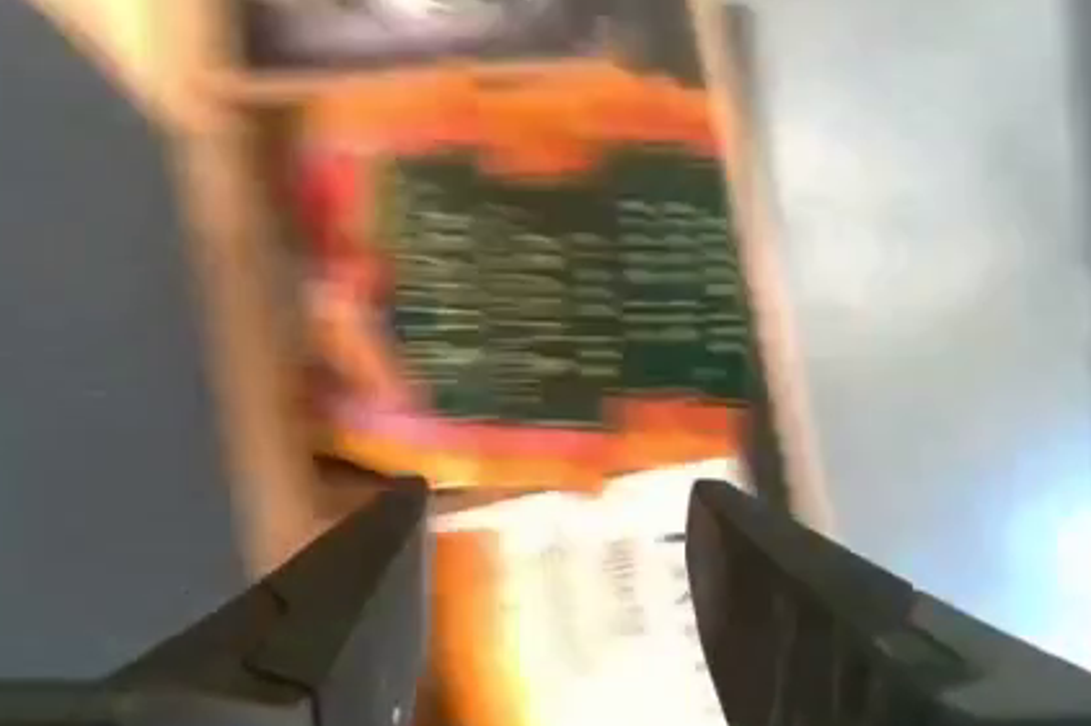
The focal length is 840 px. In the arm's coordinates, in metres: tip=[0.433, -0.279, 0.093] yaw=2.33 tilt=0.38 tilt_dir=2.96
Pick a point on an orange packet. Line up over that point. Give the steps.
Orange packet: pixel (531, 269)
Spot straight below the gripper: (483, 487)
Gap right in the picture ≈ 0.008 m
Gap up in the picture ≈ 0.036 m
Picture right, in the arm's axes = (cos(yaw), sin(yaw)) = (cos(2.33), sin(2.33)) = (-0.688, 0.725)
Picture up, in the arm's axes = (-sin(yaw), cos(yaw)) = (-0.725, -0.688)
Move = gap right × picture right + gap up × picture up = 0.008 × (-0.688, 0.725) + 0.036 × (-0.725, -0.688) = (-0.032, -0.019) m
New position = tip + move = (0.433, -0.279) + (-0.032, -0.019) = (0.401, -0.298) m
Distance to move = √((-0.032)² + (-0.019)²) = 0.037 m
Lined up before the move (within 0.02 m)? 0.037 ≥ 0.02, so no
